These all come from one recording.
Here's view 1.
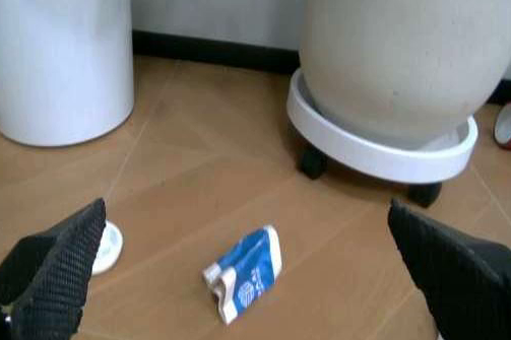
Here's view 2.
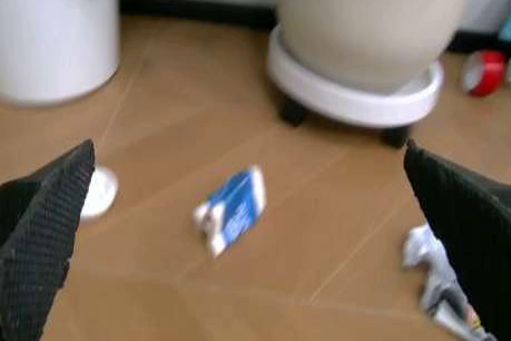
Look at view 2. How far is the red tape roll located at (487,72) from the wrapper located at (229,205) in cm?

80.6 centimeters

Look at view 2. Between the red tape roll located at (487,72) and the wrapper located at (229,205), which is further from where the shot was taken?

the red tape roll

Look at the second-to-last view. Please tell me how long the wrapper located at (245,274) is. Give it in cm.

11.9 centimeters

